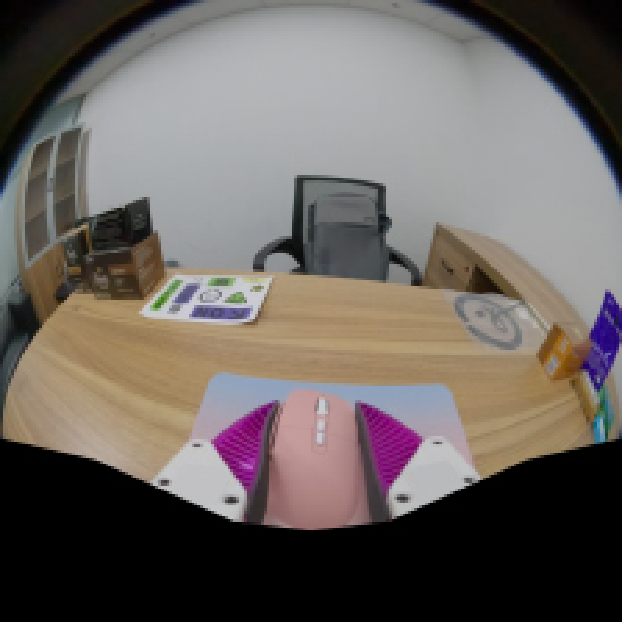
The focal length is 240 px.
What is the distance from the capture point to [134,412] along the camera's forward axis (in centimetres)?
18.2

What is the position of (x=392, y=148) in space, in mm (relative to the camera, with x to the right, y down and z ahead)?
(507, -1007, 1201)

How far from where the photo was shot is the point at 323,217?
0.939 m

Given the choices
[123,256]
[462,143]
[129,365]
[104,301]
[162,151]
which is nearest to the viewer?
[129,365]

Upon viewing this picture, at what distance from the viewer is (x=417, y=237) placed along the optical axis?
1507mm

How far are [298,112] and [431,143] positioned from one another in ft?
2.840

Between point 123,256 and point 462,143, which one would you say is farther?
point 462,143

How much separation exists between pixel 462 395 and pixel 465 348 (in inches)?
3.67

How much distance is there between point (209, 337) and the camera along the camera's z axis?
0.957 ft

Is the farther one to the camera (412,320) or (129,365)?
(412,320)

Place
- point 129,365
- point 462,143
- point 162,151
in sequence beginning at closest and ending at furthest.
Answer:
1. point 129,365
2. point 462,143
3. point 162,151

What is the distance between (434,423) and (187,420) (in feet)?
0.784

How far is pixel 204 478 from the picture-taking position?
2.51 inches

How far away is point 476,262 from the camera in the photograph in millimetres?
718

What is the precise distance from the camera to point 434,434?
0.616ft

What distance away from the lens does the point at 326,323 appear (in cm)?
33.1

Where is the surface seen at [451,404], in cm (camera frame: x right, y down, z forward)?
(15.1, 10.2, 21.7)

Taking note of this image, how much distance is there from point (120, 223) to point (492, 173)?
2.042 m

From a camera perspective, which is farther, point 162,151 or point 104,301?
point 162,151

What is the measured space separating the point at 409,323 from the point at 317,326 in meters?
0.138

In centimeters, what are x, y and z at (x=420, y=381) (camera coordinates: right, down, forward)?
(12.4, 8.1, 24.8)

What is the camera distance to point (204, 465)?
73mm

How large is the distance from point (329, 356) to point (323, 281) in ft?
0.611
